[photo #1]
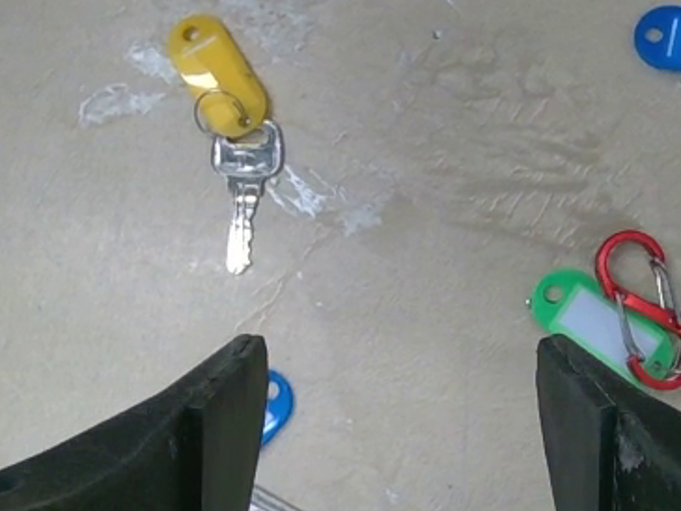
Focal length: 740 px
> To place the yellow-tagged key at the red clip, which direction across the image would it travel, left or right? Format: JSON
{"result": "right"}
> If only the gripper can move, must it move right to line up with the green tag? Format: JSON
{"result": true}
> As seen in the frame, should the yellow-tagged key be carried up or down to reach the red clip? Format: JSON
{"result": "down"}
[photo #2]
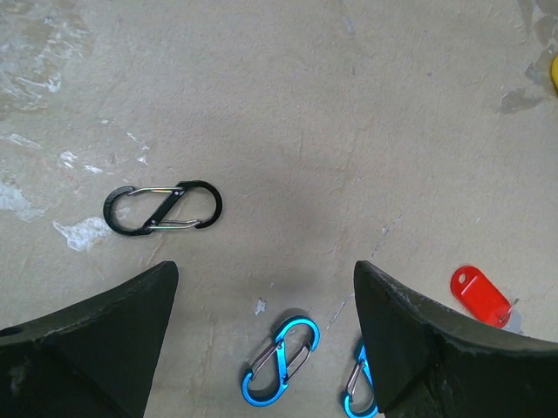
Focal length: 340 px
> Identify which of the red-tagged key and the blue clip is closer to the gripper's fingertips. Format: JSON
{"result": "blue clip"}
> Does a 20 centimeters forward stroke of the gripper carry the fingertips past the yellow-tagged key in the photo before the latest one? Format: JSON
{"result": true}
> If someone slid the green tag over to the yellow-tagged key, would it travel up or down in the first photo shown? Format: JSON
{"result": "up"}
